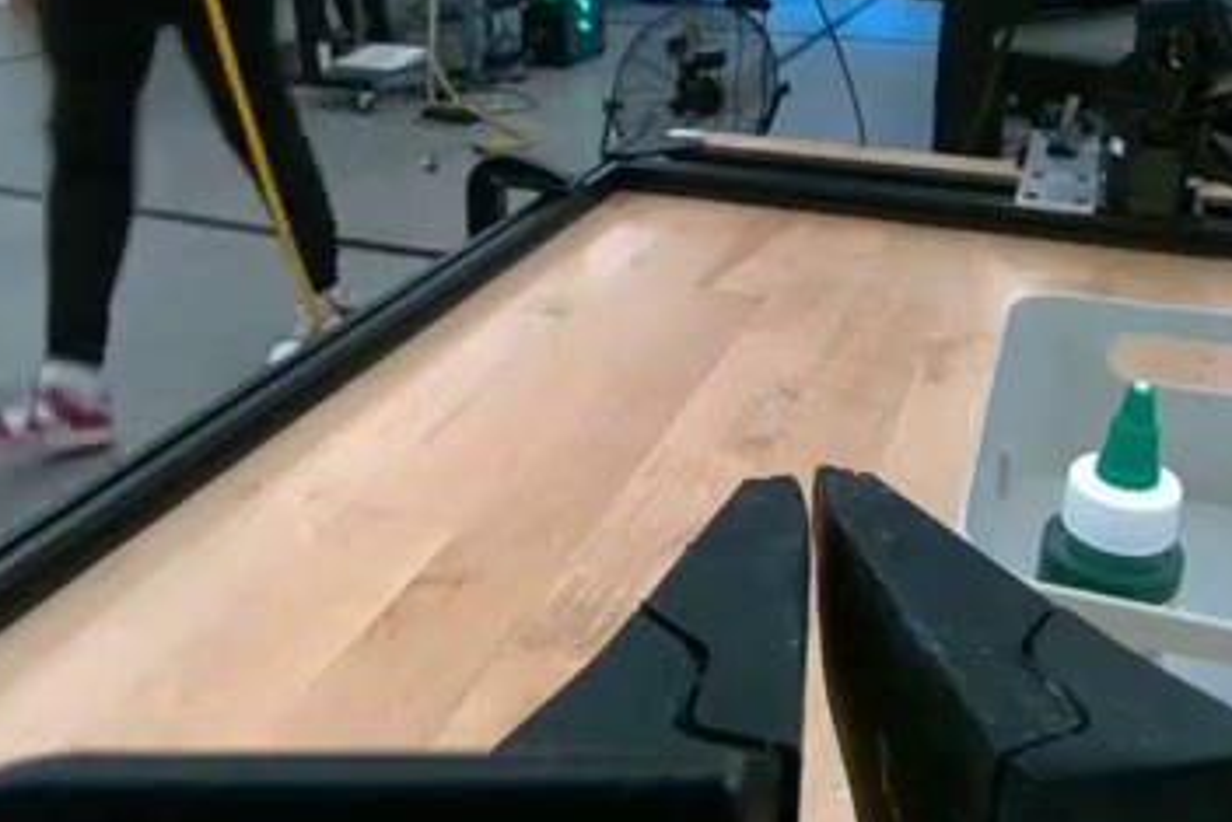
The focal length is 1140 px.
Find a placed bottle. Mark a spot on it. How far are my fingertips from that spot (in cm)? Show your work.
Where the fingertips would meet: at (800, 499), depth: about 11.0 cm
Placed bottle: at (1118, 529), depth: about 27.8 cm
Forward = object depth - fingertip depth = 27.8 - 11.0 = 16.8 cm
Right of the fingertips: about 9.4 cm
Down from the fingertips: about 3.7 cm
Straight-line distance = sqrt(forward^2 + right^2 + down^2) = sqrt(16.8^2 + 9.4^2 + 3.7^2) = 19.6 cm
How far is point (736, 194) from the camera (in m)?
0.80
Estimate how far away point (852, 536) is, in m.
0.09
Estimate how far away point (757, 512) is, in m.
0.10
